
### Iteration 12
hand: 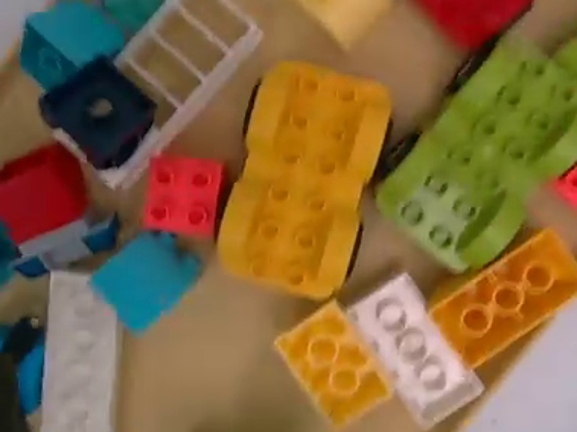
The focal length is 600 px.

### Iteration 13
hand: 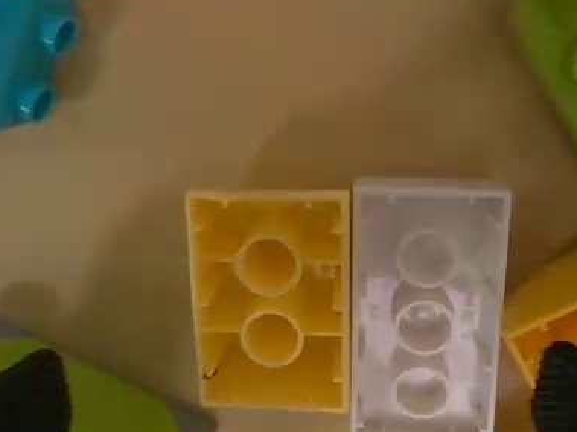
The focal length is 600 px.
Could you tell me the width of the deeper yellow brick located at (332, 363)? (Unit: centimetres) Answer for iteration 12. About 3.2 cm
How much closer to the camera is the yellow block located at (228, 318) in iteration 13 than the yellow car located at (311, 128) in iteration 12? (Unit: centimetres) 12.8 cm
